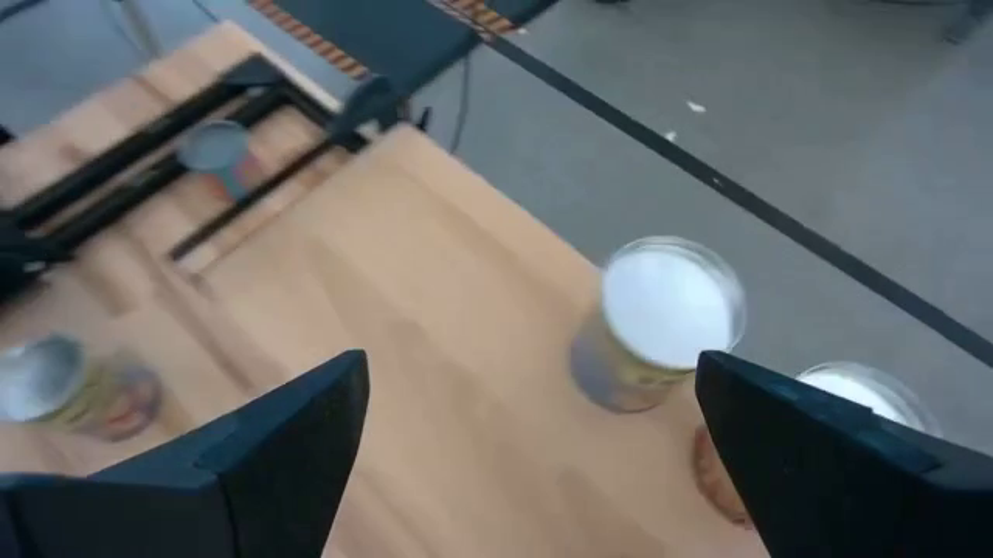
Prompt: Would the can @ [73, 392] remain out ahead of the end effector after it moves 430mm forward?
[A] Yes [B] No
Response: [B]

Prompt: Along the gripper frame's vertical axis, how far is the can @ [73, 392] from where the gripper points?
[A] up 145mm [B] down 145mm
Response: [B]

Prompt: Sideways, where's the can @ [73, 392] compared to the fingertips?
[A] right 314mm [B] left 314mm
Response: [B]

